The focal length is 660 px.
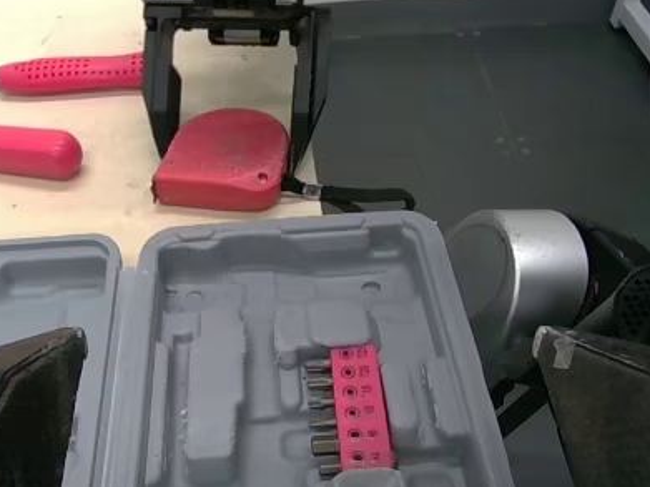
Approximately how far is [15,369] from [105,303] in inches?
6.87

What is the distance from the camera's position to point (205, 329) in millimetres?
231

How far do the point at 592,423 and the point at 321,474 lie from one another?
126mm

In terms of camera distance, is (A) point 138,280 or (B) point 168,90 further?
(B) point 168,90

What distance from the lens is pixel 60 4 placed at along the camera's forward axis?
43.7cm

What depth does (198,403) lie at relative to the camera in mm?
209

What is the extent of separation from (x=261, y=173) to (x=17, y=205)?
123 mm

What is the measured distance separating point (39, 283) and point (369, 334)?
137 millimetres

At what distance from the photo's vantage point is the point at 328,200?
0.30 m

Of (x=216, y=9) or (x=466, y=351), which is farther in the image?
(x=216, y=9)

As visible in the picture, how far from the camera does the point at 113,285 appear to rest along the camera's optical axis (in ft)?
0.79

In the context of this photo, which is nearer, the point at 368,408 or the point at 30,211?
the point at 368,408

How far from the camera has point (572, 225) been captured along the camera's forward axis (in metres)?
0.35

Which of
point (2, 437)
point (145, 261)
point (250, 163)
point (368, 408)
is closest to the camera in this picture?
point (2, 437)

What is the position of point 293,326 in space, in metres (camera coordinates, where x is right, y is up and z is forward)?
(-0.012, -0.030, 0.231)

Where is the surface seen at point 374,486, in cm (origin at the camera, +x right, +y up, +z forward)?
(1.5, -7.2, 18.9)

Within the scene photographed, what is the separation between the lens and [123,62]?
0.36 m

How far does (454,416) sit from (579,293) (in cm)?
14.8

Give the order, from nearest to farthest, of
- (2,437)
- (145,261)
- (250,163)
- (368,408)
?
(2,437)
(368,408)
(145,261)
(250,163)

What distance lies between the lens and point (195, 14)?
29.8cm

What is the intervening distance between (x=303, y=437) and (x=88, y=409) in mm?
74

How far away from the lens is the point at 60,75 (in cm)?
35.8

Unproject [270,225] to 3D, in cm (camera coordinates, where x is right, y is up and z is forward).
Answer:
(-2.2, 0.7, 26.0)
